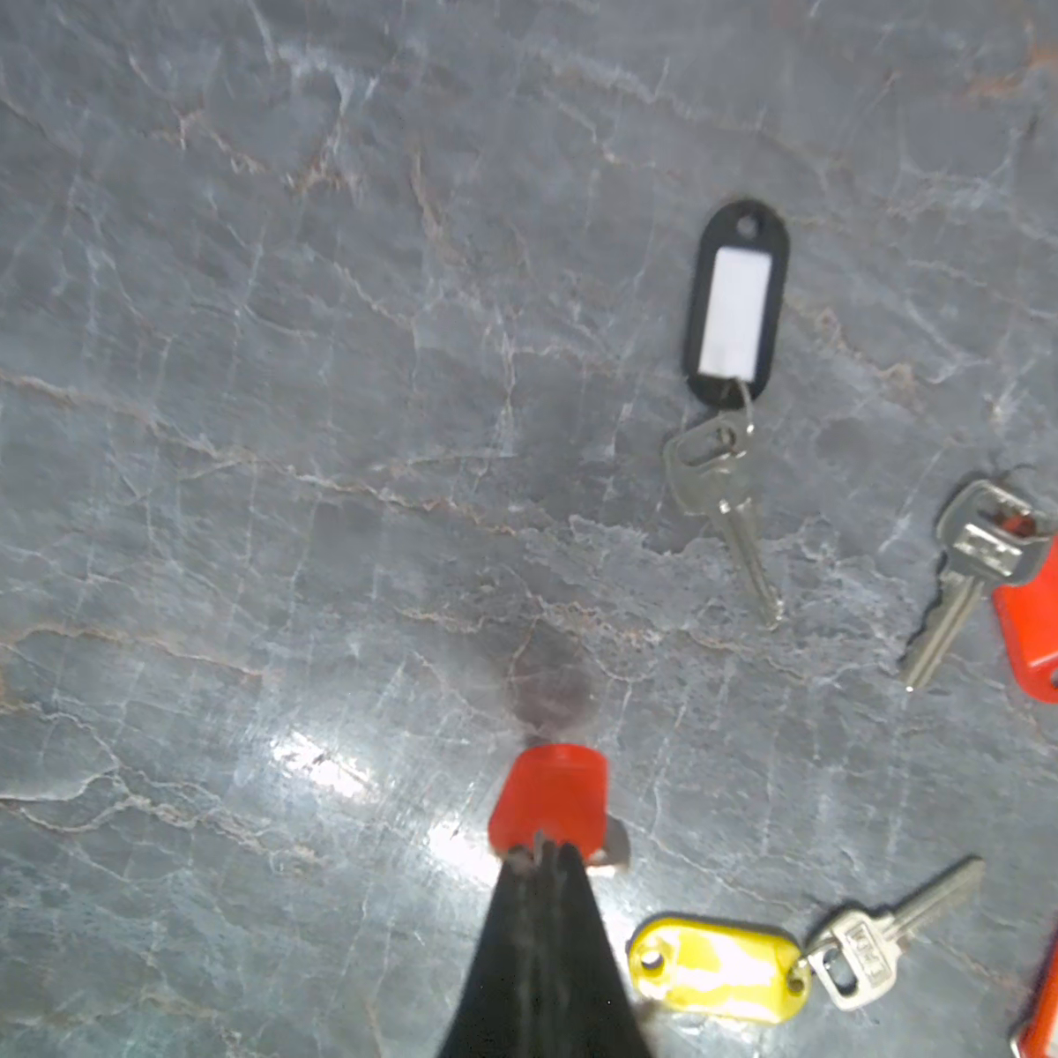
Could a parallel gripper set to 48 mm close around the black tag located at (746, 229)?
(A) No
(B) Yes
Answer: B
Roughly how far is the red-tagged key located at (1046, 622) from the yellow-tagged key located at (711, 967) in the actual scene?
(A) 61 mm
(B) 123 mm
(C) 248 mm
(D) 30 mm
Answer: B
